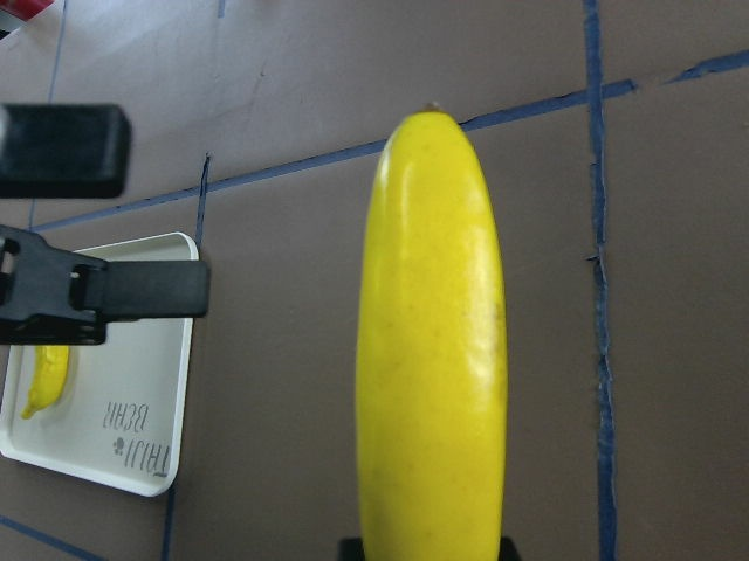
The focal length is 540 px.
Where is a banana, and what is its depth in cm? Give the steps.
Position in the image: (433, 344)
Edges: (358, 333), (504, 333)
Size in the image = 504 − 358 = 146 px
Physical size ≈ 3.6 cm
Depth = focal length × physical size / size in the image = 540 × 3.6 / 146 = 13.3 cm
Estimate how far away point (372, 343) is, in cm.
13.1
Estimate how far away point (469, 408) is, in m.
0.121
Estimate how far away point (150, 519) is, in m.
0.536
